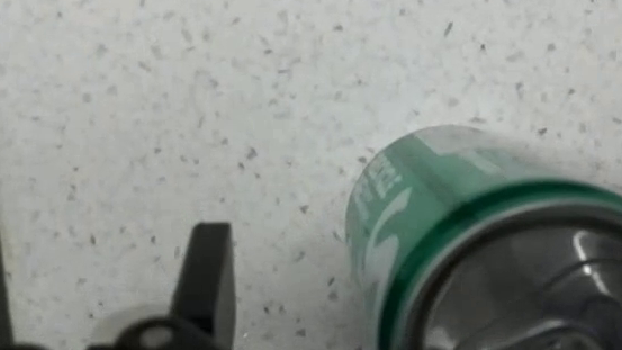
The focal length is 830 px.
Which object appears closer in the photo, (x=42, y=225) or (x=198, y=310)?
(x=198, y=310)

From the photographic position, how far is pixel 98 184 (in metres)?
0.225

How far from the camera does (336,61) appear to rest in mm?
221

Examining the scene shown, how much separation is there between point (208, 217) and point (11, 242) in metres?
0.055

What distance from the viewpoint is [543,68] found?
22.3 cm

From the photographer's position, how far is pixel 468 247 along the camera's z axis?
0.467 feet

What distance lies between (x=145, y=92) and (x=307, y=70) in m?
0.044

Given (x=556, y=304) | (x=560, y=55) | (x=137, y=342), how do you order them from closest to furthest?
1. (x=137, y=342)
2. (x=556, y=304)
3. (x=560, y=55)

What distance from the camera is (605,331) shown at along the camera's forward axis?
142mm

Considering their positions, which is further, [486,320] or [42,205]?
[42,205]

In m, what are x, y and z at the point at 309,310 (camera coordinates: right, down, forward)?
(0.000, 0.038, 0.233)

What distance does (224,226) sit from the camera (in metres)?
0.154

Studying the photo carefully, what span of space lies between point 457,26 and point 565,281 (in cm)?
9.8

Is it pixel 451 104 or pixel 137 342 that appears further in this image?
pixel 451 104

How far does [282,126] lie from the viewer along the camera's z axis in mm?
224

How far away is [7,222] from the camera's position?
22.6cm

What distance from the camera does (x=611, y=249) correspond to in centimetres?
14.1

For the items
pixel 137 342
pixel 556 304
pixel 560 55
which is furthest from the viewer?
pixel 560 55

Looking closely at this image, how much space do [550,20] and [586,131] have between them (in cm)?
3.2

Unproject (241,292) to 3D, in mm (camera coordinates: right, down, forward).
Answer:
(-20, 33, 232)

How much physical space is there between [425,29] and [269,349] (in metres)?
0.099

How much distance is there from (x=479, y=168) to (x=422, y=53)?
0.201 feet

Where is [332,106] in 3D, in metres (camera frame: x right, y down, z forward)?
(0.006, -0.019, 0.223)
